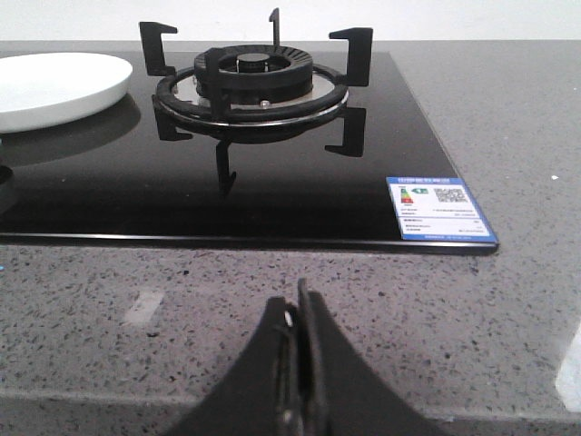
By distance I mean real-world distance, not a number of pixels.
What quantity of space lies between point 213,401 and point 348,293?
0.451 feet

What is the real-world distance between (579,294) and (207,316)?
16.5 cm

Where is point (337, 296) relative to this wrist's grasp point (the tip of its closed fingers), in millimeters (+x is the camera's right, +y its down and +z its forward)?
(19, 8, 84)

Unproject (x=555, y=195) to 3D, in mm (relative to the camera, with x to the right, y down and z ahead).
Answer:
(164, -7, 276)

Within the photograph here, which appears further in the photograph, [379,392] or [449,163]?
[449,163]

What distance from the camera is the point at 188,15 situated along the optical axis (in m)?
0.657

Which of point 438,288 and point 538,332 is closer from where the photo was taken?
point 538,332

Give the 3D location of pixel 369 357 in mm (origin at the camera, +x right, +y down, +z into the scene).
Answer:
(31, 57, 172)

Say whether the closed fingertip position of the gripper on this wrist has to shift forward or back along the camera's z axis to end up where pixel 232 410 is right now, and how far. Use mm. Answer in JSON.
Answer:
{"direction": "back", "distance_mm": 49}

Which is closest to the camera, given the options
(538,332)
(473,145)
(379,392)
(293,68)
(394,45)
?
(379,392)

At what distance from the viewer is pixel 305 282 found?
0.196m

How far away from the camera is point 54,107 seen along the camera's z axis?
33.9 cm

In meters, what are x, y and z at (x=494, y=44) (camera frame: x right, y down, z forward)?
(0.292, -0.230, 0.636)

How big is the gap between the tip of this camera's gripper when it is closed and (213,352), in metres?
0.070

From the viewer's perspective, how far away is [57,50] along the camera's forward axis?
0.628m

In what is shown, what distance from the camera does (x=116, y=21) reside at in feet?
2.185

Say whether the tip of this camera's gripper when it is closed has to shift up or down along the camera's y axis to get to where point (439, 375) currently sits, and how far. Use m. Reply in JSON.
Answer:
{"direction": "down", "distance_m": 0.030}

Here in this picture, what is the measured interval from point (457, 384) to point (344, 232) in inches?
3.64

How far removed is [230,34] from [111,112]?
1.096 ft

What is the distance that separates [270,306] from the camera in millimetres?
105

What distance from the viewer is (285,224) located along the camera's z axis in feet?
0.785

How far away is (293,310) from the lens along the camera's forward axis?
10.4 cm

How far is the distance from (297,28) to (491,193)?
47.2 centimetres

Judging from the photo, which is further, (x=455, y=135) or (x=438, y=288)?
(x=455, y=135)

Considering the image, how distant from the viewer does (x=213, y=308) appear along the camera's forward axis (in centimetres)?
19.4

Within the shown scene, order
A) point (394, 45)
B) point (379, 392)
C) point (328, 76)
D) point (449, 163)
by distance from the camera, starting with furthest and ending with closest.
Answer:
point (394, 45) > point (328, 76) > point (449, 163) > point (379, 392)

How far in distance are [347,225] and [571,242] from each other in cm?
11.7
